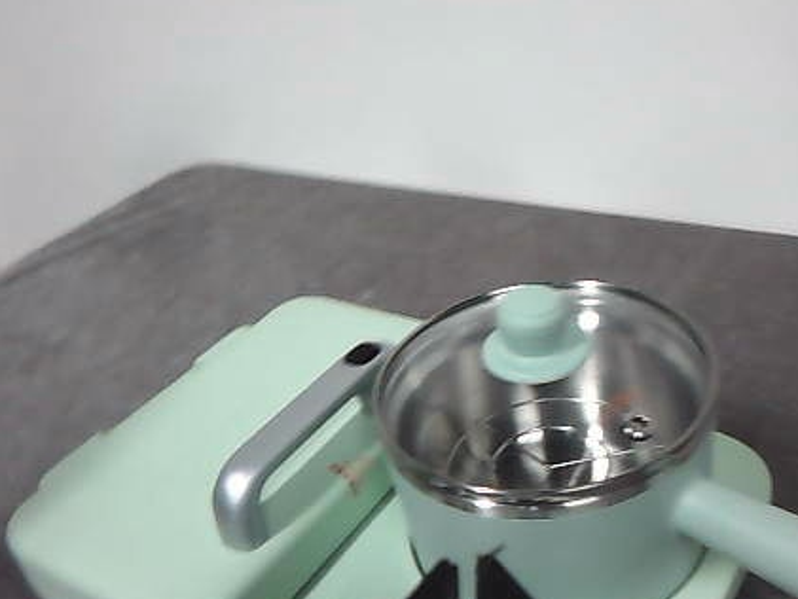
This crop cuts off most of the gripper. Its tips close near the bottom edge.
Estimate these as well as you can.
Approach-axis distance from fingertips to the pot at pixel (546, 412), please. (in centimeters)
The axial distance from the jaws to the pot at pixel (546, 412) is 25.3 cm.

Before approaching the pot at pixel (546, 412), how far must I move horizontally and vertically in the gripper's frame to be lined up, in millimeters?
The sideways and vertical offset from the gripper's axis to the pot at pixel (546, 412) is 38 mm right and 81 mm down.

